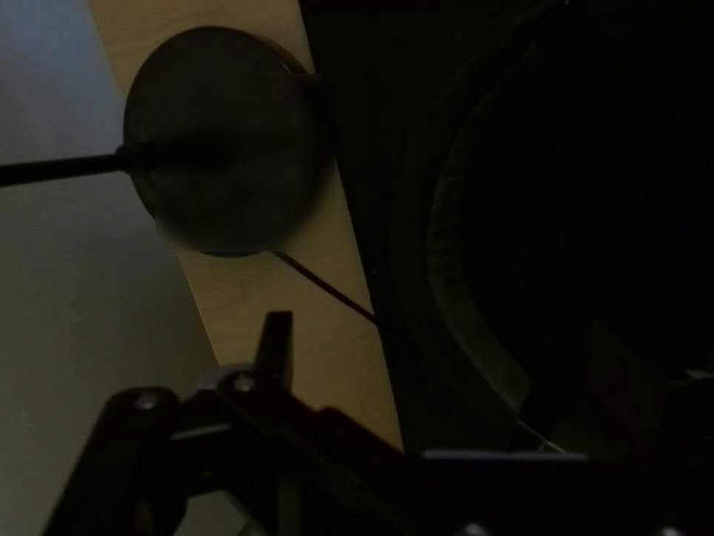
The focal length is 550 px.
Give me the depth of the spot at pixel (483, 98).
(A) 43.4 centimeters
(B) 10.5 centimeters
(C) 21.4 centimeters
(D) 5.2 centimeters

(C)

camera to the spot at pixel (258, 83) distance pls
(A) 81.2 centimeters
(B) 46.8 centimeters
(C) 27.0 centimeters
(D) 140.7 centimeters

(C)

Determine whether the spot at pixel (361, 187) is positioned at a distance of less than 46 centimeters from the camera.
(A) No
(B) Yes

(B)

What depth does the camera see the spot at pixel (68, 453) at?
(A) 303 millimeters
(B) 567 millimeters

(B)

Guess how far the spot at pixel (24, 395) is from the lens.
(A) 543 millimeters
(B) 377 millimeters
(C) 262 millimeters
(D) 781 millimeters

(A)

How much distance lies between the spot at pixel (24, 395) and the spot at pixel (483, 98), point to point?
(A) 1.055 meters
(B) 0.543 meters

(B)

